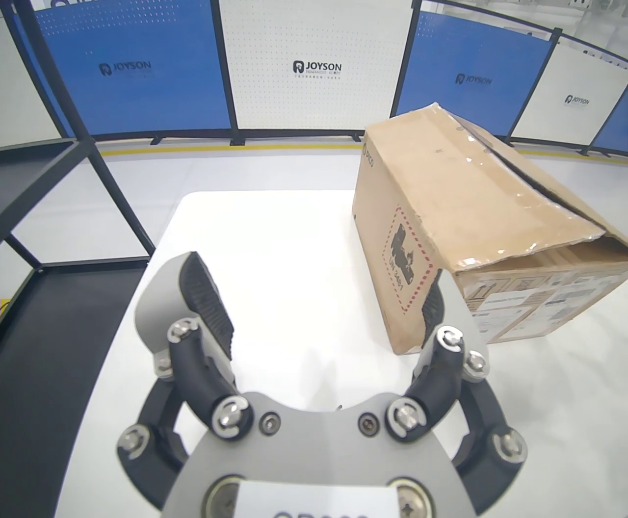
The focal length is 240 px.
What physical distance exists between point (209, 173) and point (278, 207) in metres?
1.65

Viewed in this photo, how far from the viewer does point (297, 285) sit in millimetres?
360

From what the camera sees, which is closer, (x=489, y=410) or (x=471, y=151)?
(x=489, y=410)

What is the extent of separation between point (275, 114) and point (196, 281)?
94.19 inches

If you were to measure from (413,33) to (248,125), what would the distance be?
1.54 m

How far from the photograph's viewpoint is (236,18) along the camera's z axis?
5.087 feet

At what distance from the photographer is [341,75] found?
191.5 centimetres

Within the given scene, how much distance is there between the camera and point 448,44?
180.1 centimetres

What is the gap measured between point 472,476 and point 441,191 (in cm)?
23.2

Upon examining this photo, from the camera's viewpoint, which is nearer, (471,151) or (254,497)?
(254,497)

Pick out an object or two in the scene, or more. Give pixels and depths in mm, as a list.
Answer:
- box (470, 226): 197 mm

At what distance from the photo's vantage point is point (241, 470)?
4.9 centimetres

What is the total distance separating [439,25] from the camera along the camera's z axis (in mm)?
1705

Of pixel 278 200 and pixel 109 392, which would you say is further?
pixel 278 200

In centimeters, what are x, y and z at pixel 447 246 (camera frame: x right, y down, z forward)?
(10.4, -1.0, 18.9)

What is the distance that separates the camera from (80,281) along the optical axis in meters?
0.62

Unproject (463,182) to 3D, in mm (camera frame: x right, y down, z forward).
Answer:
(146, -77, 232)

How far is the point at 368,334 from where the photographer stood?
0.31 m
